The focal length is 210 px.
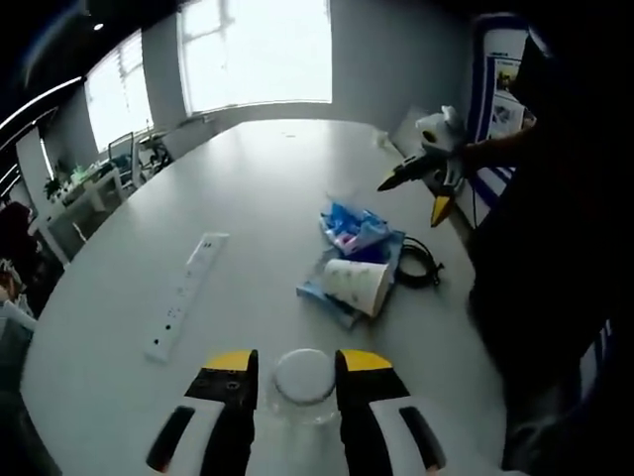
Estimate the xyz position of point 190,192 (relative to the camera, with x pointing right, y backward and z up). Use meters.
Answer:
(-0.406, -0.605, 0.191)

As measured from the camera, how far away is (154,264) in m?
0.392

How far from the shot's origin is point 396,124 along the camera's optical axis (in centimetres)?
180.7

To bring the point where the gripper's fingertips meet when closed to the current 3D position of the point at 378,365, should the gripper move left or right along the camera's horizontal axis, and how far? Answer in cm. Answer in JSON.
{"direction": "right", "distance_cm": 3.3}

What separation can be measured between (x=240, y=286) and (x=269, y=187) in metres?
0.321

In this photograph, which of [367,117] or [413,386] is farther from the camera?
[367,117]

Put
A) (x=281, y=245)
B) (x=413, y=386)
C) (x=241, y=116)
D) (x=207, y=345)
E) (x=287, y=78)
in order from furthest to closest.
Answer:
(x=241, y=116) > (x=287, y=78) > (x=281, y=245) > (x=207, y=345) > (x=413, y=386)

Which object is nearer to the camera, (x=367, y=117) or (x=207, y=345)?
(x=207, y=345)

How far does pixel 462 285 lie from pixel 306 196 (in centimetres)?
41.1

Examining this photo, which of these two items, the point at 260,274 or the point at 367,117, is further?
the point at 367,117

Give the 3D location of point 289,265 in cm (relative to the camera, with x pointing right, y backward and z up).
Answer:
(-3.9, -37.2, -2.8)

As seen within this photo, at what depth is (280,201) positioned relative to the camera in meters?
0.512

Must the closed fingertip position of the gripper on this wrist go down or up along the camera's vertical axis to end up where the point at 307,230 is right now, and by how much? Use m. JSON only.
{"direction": "up", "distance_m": 0.090}

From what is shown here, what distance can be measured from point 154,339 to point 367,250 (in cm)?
41.6

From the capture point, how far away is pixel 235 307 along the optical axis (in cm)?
31.7

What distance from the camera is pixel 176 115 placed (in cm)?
194.4

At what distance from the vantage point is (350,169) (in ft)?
2.130

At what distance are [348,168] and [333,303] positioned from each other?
1.639ft

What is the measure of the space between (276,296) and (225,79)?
2677mm

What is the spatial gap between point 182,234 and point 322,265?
359 mm

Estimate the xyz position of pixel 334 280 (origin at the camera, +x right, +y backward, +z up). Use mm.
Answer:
(33, -297, -43)

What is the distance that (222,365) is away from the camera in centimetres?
7.9

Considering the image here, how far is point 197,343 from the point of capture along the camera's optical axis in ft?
0.891

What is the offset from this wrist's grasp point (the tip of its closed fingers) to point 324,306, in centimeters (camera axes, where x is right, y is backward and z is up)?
(2.2, -18.8, -3.7)

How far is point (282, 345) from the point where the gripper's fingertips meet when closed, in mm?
174

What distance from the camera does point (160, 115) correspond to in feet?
6.239

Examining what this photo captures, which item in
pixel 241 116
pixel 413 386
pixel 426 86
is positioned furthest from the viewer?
pixel 241 116
